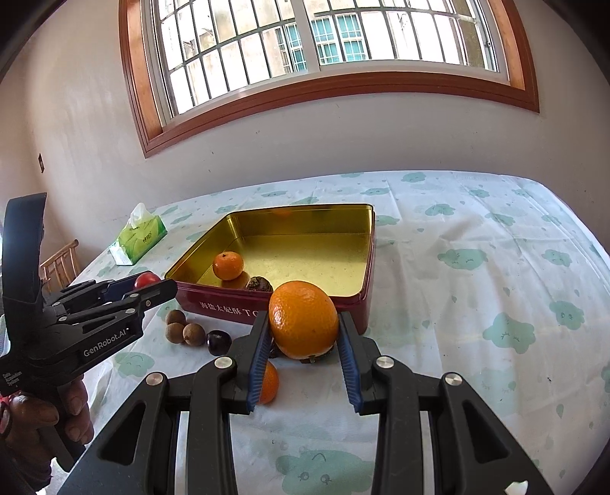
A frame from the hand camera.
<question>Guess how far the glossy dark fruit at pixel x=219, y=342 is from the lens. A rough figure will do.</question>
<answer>That's 0.20 metres.</answer>
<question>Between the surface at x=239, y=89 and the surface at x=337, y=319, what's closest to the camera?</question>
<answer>The surface at x=337, y=319, it seems.</answer>
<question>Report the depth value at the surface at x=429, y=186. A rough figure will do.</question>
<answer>It's 0.45 metres away.</answer>
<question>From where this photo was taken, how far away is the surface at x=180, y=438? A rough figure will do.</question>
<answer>0.14 metres or so.</answer>
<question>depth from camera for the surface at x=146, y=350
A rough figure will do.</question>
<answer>About 0.22 metres.</answer>
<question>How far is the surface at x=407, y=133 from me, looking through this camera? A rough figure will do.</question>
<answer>I'd estimate 0.57 metres.</answer>
